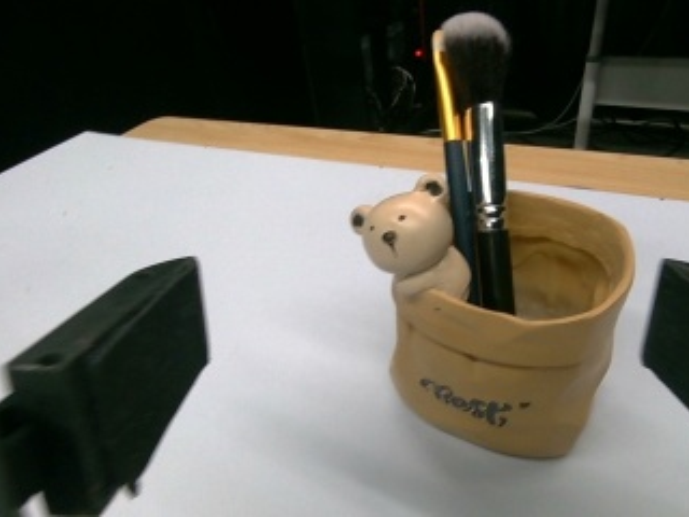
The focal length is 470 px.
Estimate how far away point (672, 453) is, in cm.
17.0
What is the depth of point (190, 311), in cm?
8.2
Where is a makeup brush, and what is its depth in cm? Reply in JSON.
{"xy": [476, 37], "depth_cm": 16.7}
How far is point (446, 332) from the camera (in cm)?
14.5
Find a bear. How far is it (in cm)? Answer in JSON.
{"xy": [403, 227], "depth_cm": 13.4}
